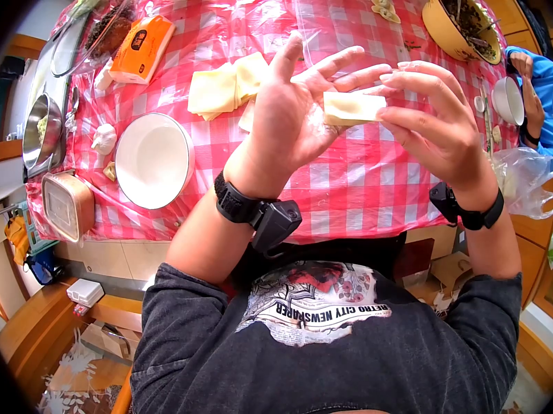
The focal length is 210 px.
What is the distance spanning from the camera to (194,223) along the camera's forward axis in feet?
0.839

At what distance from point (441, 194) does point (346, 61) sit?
0.697 ft

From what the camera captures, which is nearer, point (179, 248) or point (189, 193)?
point (179, 248)

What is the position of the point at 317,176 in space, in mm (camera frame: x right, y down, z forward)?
(62, -46, 316)

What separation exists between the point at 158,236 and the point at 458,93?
0.455 meters

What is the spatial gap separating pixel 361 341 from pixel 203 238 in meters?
0.231

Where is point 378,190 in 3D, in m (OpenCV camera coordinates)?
(0.169, -0.028, 0.323)

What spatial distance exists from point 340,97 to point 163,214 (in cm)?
31.6

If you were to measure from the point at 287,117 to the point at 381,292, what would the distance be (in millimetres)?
303

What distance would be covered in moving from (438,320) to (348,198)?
23.7 cm

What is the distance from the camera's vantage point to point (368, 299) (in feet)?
0.950

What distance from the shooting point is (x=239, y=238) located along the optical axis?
259 millimetres

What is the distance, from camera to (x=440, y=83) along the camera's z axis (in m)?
0.110

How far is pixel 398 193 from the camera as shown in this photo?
0.325 meters

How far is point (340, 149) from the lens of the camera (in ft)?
1.000

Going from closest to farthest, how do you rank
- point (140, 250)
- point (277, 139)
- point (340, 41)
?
point (277, 139), point (340, 41), point (140, 250)

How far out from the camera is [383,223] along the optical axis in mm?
339

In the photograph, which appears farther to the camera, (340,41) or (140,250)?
(140,250)

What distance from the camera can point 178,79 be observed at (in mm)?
270

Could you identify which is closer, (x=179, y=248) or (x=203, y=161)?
(x=179, y=248)

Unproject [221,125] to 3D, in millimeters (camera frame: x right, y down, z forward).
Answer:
(-84, -121, 294)

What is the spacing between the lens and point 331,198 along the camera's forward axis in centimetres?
32.4

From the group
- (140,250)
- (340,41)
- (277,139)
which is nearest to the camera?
(277,139)
